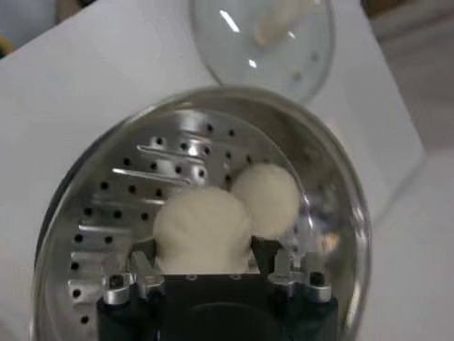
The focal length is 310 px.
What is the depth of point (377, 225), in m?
0.593
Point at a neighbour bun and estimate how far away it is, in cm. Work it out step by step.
Location: (266, 195)
Edges: (251, 165), (287, 230)
Size in the image = √((287 − 251)² + (230 − 165)²) = 74 px
Physical size ≈ 7.1 cm
Distance from the camera = focal length × physical size / size in the image = 310 × 7.1 / 74 = 29.7 cm
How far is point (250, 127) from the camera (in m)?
0.317
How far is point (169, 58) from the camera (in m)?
0.440
